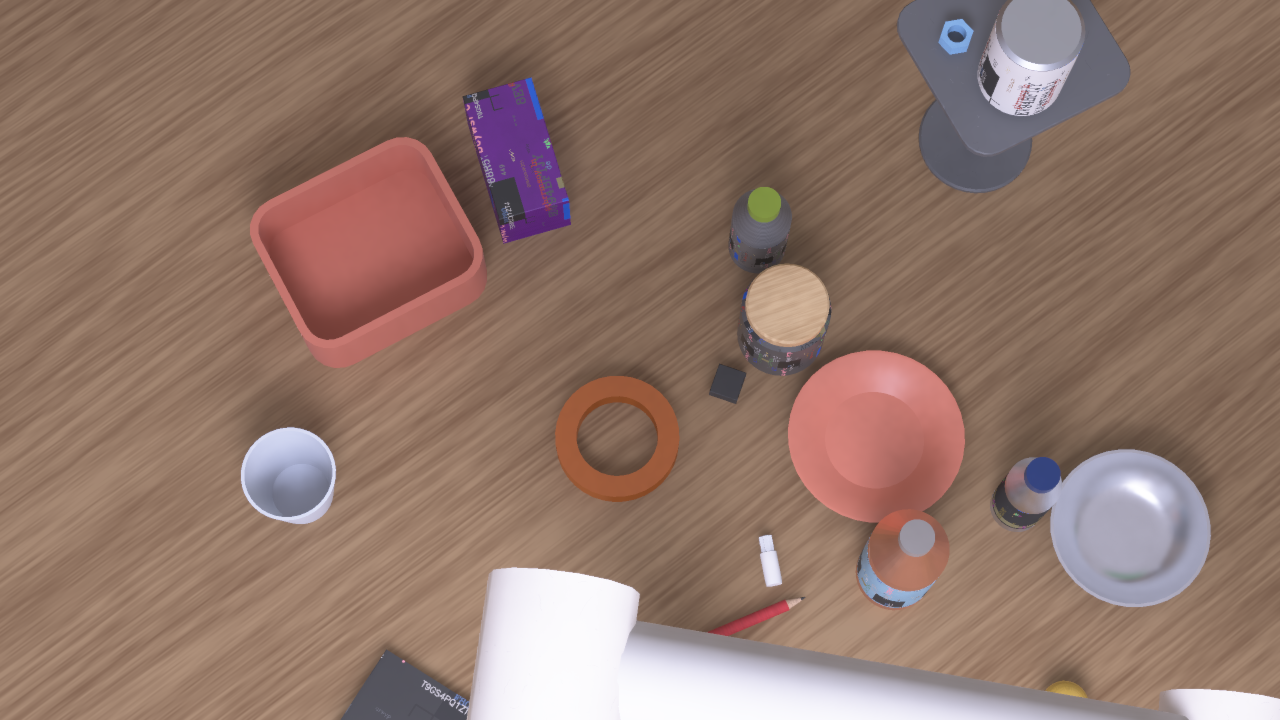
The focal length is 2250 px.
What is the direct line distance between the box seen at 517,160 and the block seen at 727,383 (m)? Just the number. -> 0.29
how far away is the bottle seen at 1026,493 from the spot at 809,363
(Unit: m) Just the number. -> 0.25
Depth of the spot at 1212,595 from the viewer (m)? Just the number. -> 2.08
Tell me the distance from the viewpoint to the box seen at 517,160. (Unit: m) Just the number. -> 2.10
